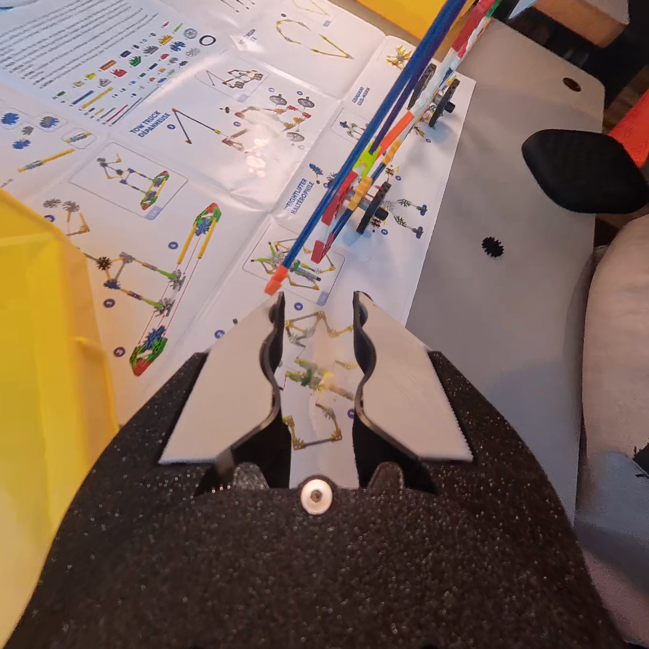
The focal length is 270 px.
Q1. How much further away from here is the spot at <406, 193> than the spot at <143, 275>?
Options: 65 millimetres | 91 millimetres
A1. 91 millimetres

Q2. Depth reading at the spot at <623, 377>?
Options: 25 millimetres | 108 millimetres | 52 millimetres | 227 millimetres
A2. 227 millimetres

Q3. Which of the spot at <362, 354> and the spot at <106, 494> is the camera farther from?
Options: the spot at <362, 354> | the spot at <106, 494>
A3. the spot at <362, 354>

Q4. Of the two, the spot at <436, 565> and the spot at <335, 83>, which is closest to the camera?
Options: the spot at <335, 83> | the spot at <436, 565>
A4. the spot at <436, 565>

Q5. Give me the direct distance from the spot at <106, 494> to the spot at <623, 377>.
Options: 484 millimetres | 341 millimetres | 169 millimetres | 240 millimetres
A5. 341 millimetres

